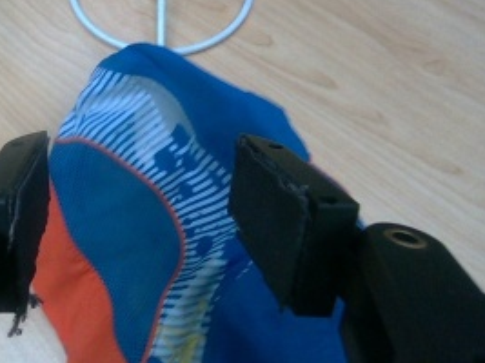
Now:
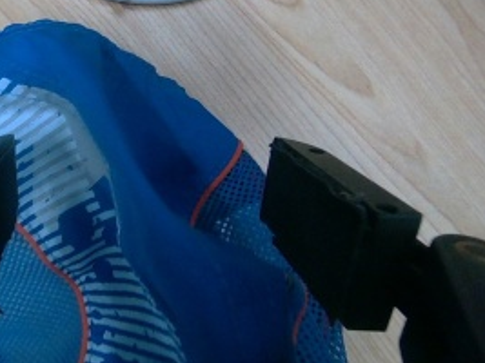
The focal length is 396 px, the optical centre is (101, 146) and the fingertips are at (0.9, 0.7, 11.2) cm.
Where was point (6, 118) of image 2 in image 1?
[116, 102]
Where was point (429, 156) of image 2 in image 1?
[389, 119]
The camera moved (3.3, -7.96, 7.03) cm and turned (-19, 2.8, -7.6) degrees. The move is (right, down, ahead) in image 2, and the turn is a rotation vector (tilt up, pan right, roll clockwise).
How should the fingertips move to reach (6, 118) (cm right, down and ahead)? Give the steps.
In image 1: (116, 102)
Lens distortion: small
Without the rotation = (116, 102) rotated by (19, -2.8, 7.6) degrees = (113, -40)
Disparity in y = -40 - 118 = -158 px
Pixels from centre = -40 - 146 = -186 px
Depth = (focal length · move down - pixels from centre · move ahead) / disparity = (396 · (-7.96) - (-186) · 7.03) / (-158) = (-3152.16 - (-1307.58)) / (-158) = -1844.58 / (-158) = 11.7 cm
Right of the camera = (x - centre x) · depth / focal length = (6 - 101) · 11.7 / 396 = -2.8 cm
Down from the camera = (y - centre y) · depth / focal length = (118 - 146) · 11.7 / 396 = -0.8 cm
From the fingertips = (right, down, depth) - fingertips = (-2.8, -0.8, 11.7) - (0.9, 0.7, 11.2) = (-3.7, -1.5, 0.5) cm
Between the fingers? maybe
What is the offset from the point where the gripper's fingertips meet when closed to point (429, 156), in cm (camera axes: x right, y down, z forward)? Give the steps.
In image 1: (389, 119)
Lens distortion: small
Without the rotation = (389, 119) rotated by (19, -2.8, 7.6) degrees = (387, 23)
Disparity in y = 23 - 156 = -133 px
Pixels from centre = 23 - 146 = -123 px
Depth = (focal length · move down - pixels from centre · move ahead) / disparity = (396 · (-7.96) - (-123) · 7.03) / (-133) = (-3152.16 - (-864.69)) / (-133) = -2287.47 / (-133) = 17.2 cm
Right of the camera ≈ 14.4 cm
Down from the camera ≈ 0.5 cm
From the fingertips = (right, down, depth) - fingertips = (14.4, 0.5, 17.2) - (0.9, 0.7, 11.2) = (13.5, -0.2, 6.0) cm
Between the fingers? no
